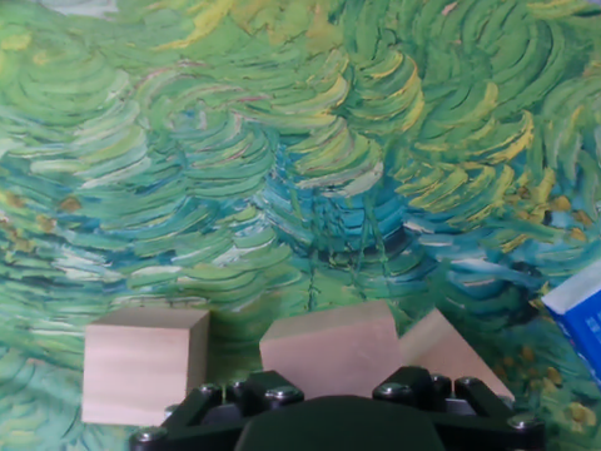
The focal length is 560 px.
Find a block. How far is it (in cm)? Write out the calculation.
Position in the image: (145, 342)
Edges: (84, 363), (205, 369)
Apparent size = √((205 − 84)² + (369 − 363)²) = 121 px
True size ≈ 7.2 cm
Distance from the camera = focal length × true size ÷ apparent size = 560 × 7.2 ÷ 121 = 33.3 cm
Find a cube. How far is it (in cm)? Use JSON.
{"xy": [435, 346], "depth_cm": 34.1}
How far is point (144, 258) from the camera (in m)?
0.389
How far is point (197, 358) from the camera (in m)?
0.359
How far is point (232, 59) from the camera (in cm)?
38.5
